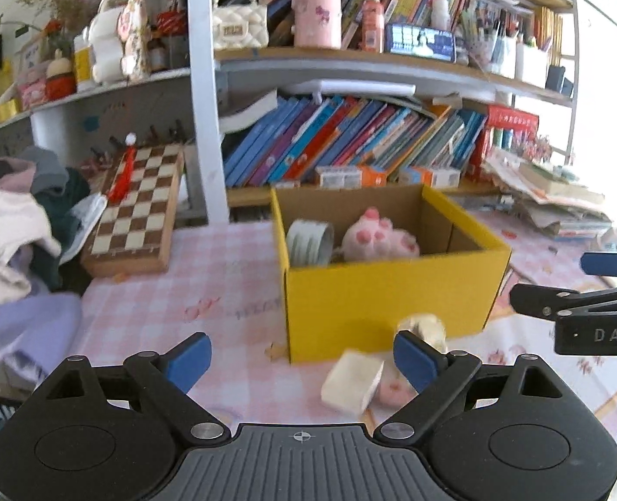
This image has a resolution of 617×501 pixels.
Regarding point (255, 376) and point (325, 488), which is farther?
point (255, 376)

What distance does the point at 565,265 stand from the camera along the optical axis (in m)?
0.48

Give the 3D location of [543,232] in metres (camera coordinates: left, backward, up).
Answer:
(-0.534, -0.596, 0.044)

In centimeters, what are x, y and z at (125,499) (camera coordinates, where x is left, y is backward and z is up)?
(3.0, -3.5, -4.1)

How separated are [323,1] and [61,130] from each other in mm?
671

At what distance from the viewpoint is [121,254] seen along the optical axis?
43.3 centimetres

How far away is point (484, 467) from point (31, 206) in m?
0.56

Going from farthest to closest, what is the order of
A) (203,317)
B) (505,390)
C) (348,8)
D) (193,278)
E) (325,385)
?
(348,8) > (193,278) > (203,317) > (325,385) > (505,390)

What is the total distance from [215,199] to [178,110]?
1.153 ft

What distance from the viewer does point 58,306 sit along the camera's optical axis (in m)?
0.31

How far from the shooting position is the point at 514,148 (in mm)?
721

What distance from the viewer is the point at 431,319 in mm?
287

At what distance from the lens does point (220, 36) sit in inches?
18.27

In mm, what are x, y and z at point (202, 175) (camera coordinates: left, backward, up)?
(195, -566, 139)

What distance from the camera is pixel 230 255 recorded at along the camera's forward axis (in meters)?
0.51

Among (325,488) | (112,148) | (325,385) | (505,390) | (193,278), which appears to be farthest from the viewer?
(112,148)

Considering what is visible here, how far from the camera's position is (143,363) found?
0.278 feet

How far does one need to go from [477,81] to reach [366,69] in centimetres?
30.0

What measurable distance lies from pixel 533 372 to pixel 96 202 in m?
0.60

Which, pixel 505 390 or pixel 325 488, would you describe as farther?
pixel 505 390

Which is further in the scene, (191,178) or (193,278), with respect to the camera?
(191,178)

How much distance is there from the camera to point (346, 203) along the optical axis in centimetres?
46.7

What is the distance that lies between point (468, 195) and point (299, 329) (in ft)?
1.95
